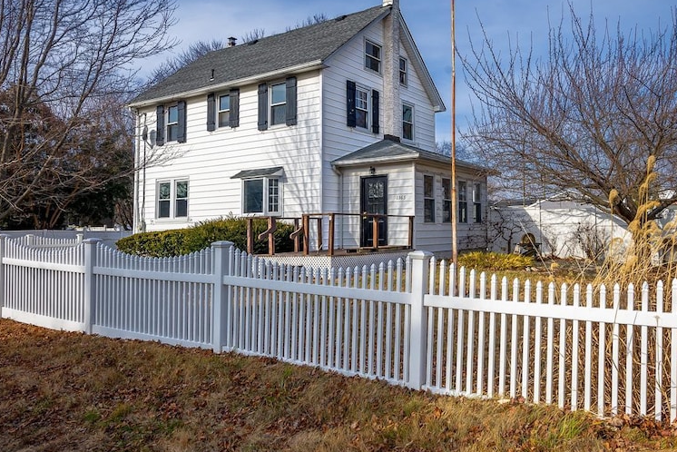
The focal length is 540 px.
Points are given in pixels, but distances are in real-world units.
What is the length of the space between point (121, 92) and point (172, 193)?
765 centimetres

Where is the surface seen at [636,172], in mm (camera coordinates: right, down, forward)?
(5264, -942, 9384)

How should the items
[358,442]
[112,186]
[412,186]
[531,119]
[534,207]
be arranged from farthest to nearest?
[112,186], [534,207], [412,186], [531,119], [358,442]

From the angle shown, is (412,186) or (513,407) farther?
(412,186)

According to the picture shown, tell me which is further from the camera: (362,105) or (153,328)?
(362,105)

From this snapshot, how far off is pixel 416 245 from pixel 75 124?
8397mm

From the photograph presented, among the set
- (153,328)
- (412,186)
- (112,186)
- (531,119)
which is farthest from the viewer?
(112,186)

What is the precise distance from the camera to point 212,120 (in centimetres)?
1615

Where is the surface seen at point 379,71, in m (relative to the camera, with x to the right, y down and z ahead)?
(1.26, -4.72, 16.29)

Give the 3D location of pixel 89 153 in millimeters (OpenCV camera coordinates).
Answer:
(-5243, -1537, 11581)

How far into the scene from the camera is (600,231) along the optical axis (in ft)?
50.9

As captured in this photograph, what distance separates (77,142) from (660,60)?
1038 cm

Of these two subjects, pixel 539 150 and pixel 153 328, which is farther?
pixel 539 150

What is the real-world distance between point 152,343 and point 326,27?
41.1 feet

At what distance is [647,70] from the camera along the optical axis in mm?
8800

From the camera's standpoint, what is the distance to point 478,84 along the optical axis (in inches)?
386

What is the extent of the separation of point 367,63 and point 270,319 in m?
11.6

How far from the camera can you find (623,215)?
1090 centimetres

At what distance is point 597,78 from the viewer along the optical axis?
9.10 metres

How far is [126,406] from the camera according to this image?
4.80m

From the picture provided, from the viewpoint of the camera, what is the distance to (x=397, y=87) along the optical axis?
1642 centimetres

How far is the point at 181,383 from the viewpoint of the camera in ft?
17.4

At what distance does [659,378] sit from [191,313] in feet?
15.6
